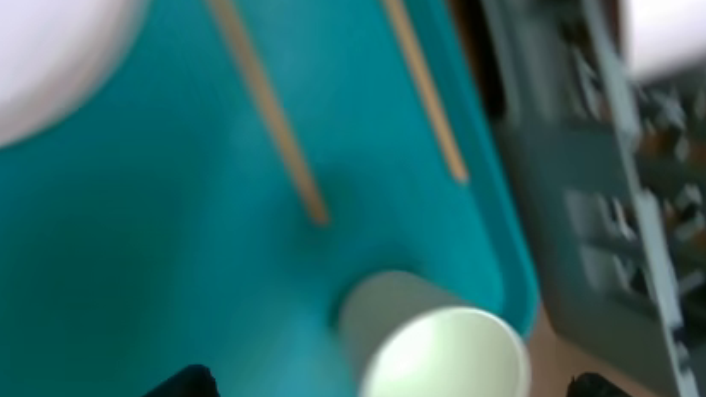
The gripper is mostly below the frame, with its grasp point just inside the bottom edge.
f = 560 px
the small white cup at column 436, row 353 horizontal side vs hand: Right.
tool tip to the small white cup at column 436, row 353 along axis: 113 mm.
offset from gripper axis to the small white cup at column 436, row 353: Right: 18 mm and down: 91 mm.
